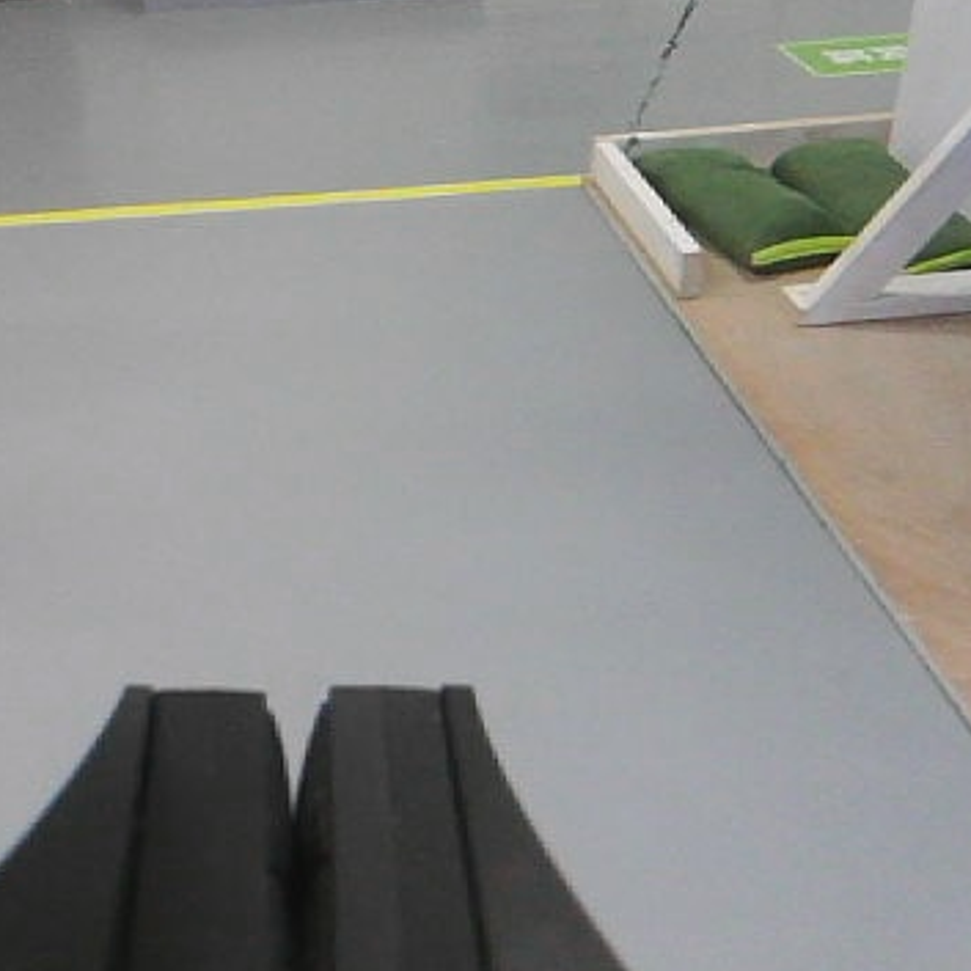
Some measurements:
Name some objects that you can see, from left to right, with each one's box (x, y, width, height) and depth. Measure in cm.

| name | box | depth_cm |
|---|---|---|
| white wooden support frame | [591, 116, 300, 184] | 218.5 |
| green sandbag | [635, 149, 218, 126] | 225.0 |

